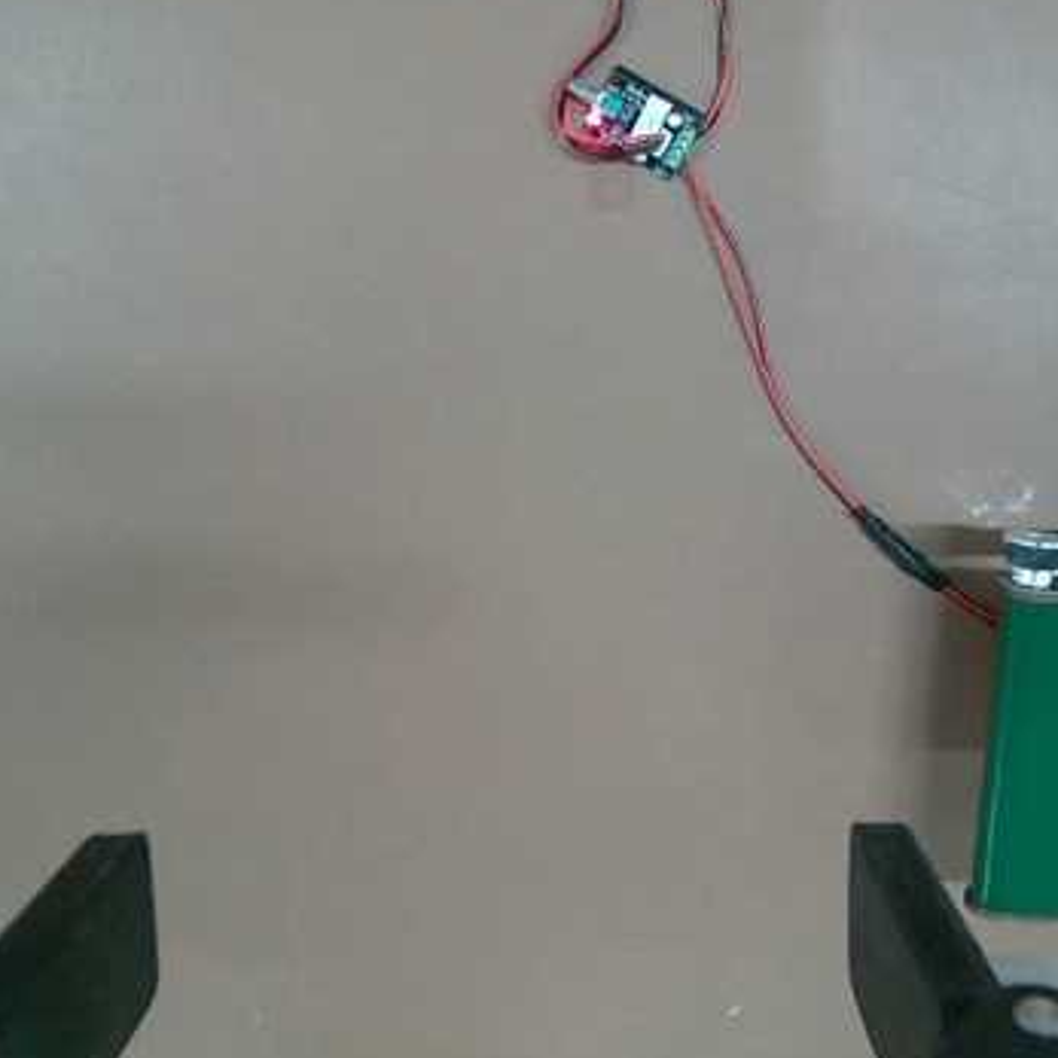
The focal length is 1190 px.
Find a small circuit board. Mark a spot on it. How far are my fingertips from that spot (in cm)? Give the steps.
Where the fingertips would meet: at (508, 856), depth: about 16.4 cm
Small circuit board: at (629, 108), depth: about 55.3 cm
Ahead = object depth - fingertip depth = 55.3 - 16.4 = 38.9 cm
Right of the fingertips: about 3.2 cm
Down from the fingertips: about -20.3 cm
Total distance = sqrt(ahead^2 + right^2 + down^2) = sqrt(38.9^2 + 3.2^2 + (-20.3)^2) = 44.0 cm
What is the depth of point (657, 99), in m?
0.553
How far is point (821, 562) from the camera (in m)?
0.594
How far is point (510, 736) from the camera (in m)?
0.604
